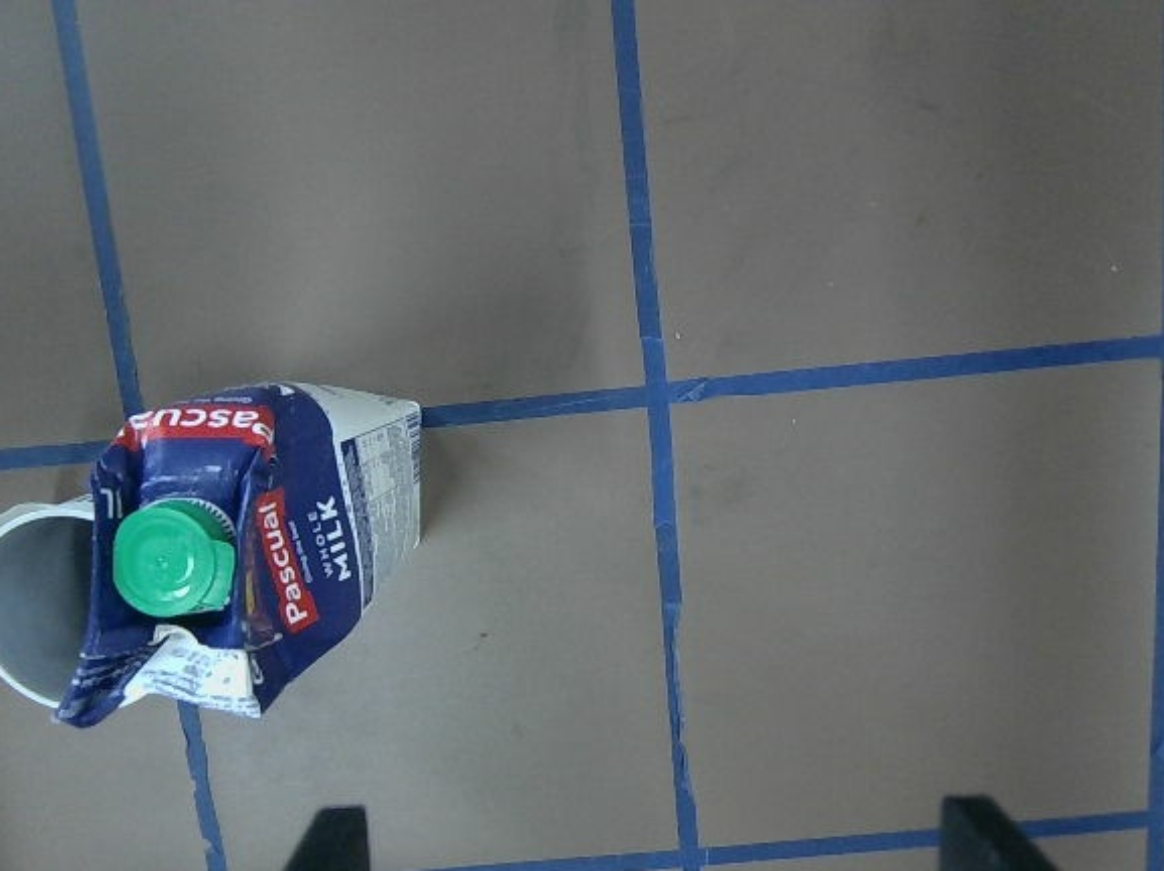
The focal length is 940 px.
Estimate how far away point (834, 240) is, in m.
0.42
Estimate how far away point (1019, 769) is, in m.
0.47
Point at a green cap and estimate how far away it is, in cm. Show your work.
Location: (174, 553)
Edges: (113, 558), (235, 558)
Size in the image = 235 - 113 = 122 px
Real size: about 3.2 cm
Distance = focal length * real size / size in the image = 940 * 3.2 / 122 = 24.7 cm
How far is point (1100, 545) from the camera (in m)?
0.45
